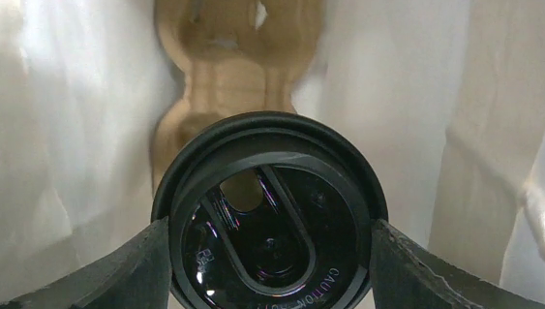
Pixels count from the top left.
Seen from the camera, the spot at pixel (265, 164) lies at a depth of 133 mm.
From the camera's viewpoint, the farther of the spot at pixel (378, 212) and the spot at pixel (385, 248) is the spot at pixel (378, 212).
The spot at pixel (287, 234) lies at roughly 144 mm from the camera.
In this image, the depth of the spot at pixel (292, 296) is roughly 145 mm.
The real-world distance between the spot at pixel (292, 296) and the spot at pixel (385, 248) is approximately 43 mm.
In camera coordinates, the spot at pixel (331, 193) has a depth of 140 mm.
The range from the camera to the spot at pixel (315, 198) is 141 mm.
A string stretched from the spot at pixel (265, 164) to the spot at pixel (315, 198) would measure 22 mm.
